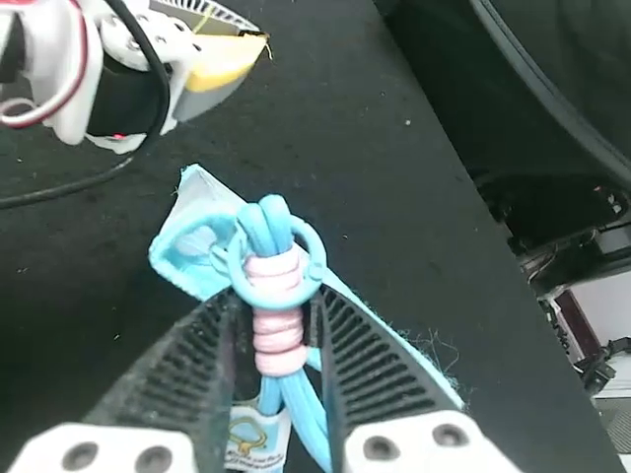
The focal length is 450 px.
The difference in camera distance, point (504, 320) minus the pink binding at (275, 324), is 13.3 inches.
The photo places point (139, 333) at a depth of 11.0 inches.
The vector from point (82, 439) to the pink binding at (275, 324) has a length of 2.2 inches.
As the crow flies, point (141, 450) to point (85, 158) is 10.9 inches.
